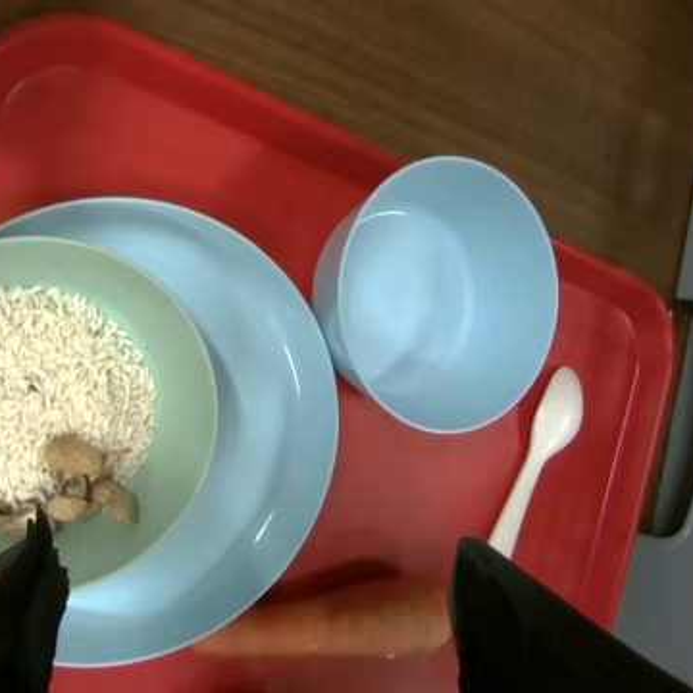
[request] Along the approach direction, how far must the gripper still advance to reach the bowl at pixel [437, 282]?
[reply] 9 in
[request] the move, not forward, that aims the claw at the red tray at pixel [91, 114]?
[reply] 3 in to the left, 2 in up
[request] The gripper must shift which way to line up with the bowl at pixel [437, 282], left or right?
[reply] Right
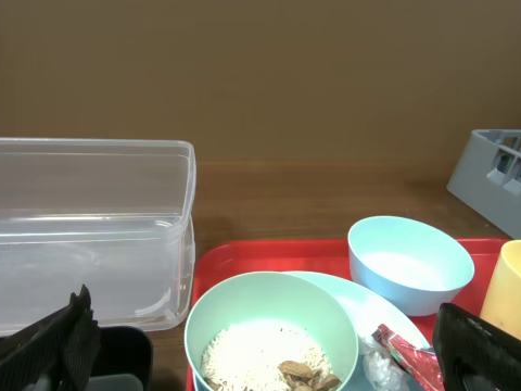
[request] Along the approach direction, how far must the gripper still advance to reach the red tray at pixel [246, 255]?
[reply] 10 in
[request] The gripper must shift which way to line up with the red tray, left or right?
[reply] Left
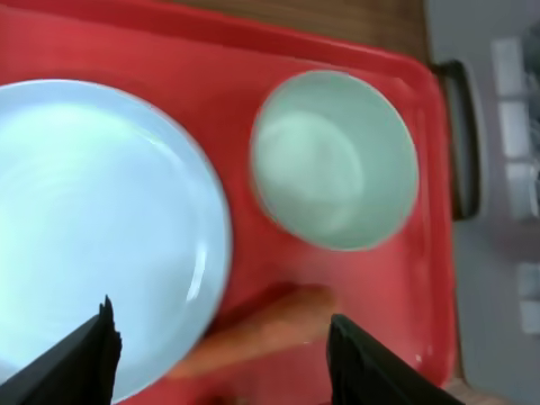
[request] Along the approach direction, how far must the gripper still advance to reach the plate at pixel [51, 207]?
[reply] 5 in
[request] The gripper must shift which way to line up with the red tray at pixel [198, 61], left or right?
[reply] Left
